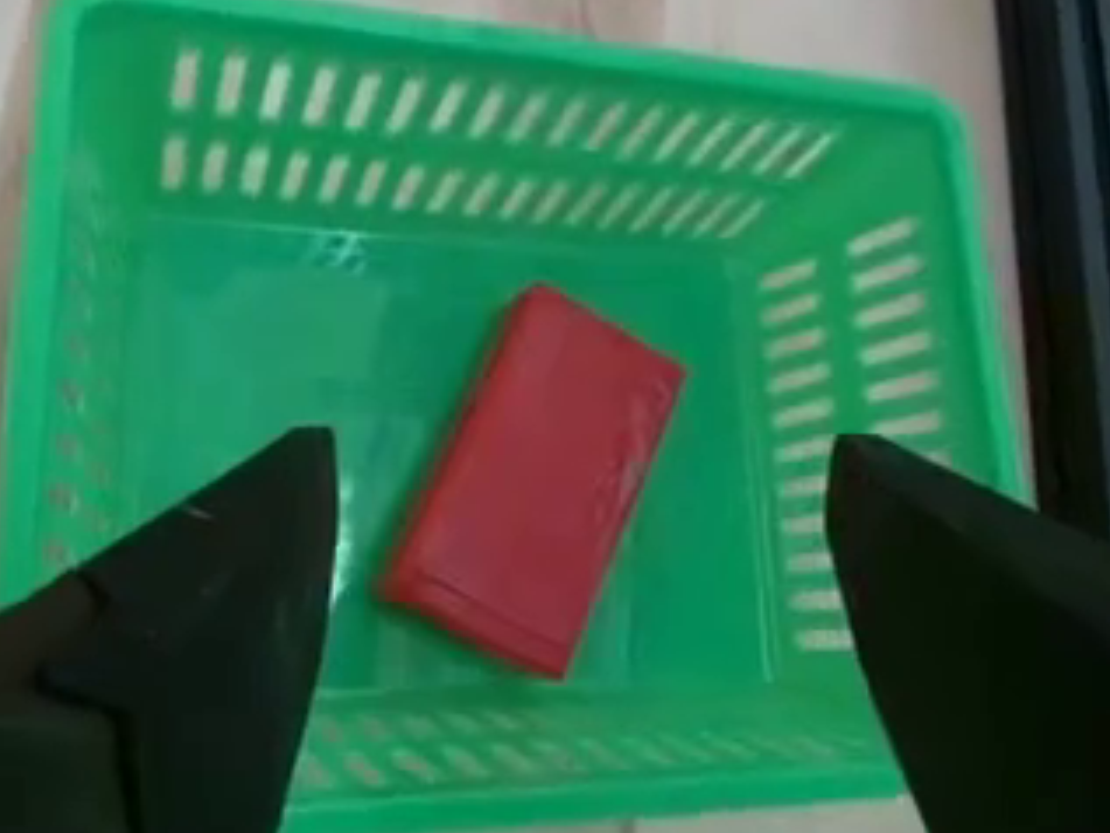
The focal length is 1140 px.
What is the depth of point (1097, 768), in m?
0.067
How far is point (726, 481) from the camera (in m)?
0.228
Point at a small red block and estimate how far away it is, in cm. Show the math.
Location: (551, 453)
Opposite edges: (469, 637), (616, 327)
Apparent span = sqrt((616 - 469)^2 + (637 - 327)^2) = 343 px
Real span: about 6.2 cm
Distance = focal length * real span / apparent span = 1140 * 6.2 / 343 = 20.6 cm
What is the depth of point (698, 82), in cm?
19.0
